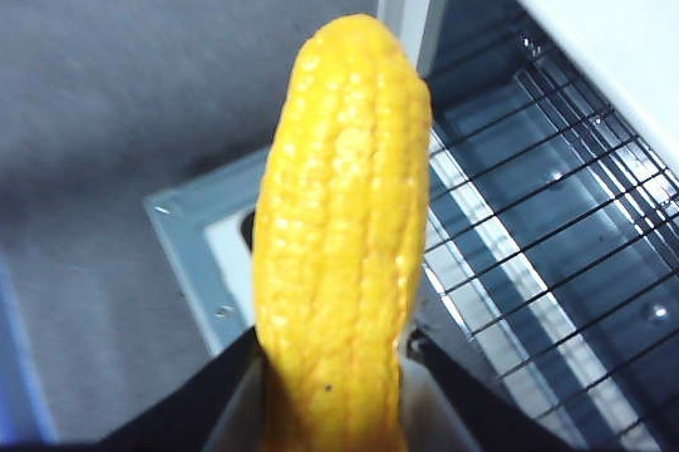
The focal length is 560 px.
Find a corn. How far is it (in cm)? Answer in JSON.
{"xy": [343, 201], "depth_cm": 11.0}
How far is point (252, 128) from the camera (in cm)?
40.0
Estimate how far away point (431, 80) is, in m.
0.338
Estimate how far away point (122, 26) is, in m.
0.436
